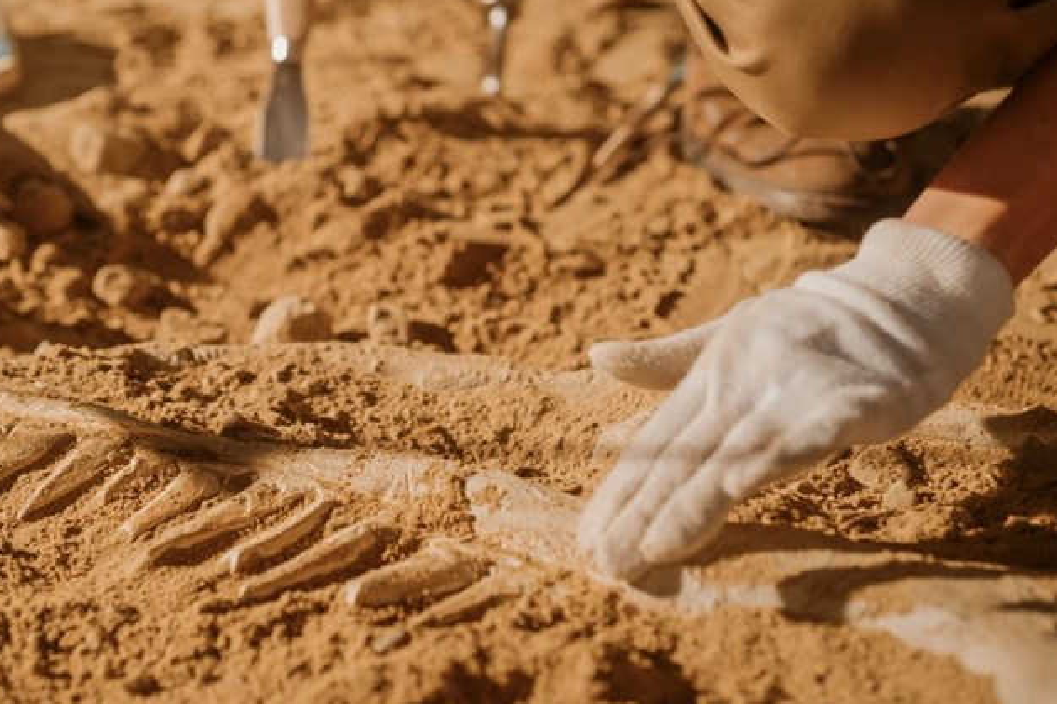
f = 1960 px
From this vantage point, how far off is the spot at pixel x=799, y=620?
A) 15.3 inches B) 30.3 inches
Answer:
B
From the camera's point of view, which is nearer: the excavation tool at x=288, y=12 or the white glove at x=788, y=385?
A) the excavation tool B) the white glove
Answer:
B
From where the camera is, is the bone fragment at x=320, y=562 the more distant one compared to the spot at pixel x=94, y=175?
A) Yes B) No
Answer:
B
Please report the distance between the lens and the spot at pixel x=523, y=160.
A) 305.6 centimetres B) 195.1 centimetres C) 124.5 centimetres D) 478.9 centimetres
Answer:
C
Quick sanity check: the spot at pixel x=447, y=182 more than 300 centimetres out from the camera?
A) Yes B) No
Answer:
B
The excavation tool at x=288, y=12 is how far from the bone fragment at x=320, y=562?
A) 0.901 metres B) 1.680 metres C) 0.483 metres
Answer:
C
